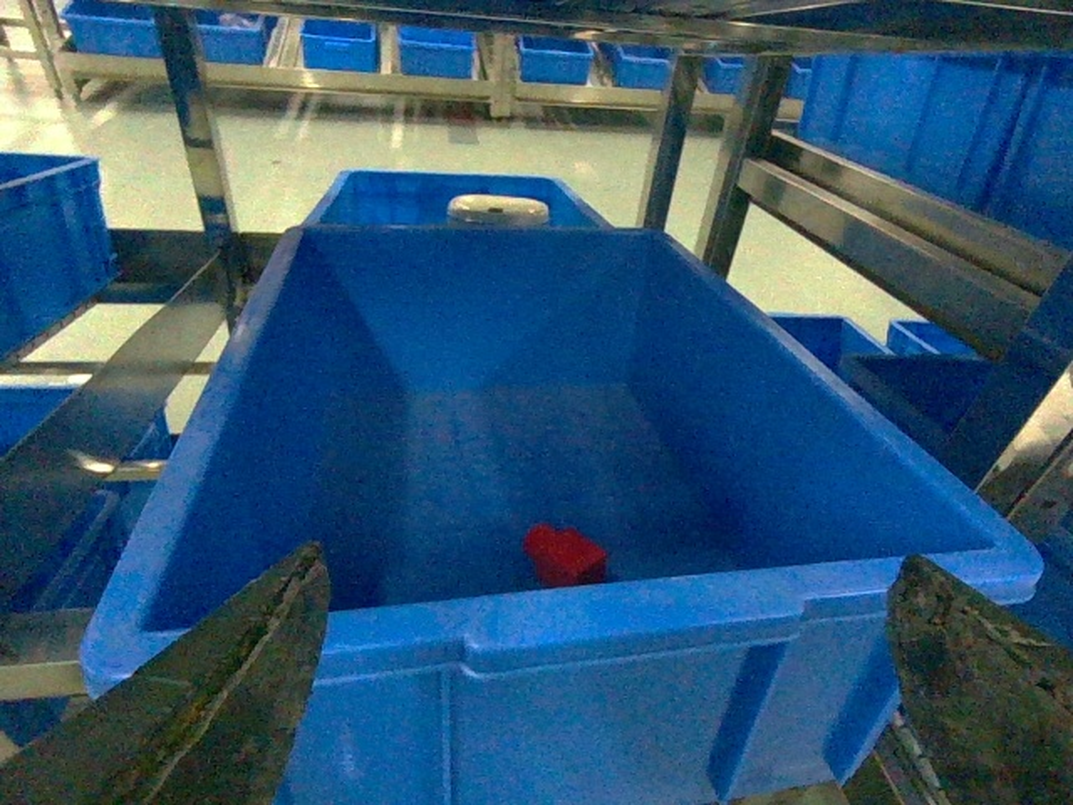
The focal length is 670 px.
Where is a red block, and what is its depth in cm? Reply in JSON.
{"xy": [564, 554], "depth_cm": 46.4}
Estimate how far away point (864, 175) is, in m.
0.774
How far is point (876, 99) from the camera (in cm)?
90.6
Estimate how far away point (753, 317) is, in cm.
47.3
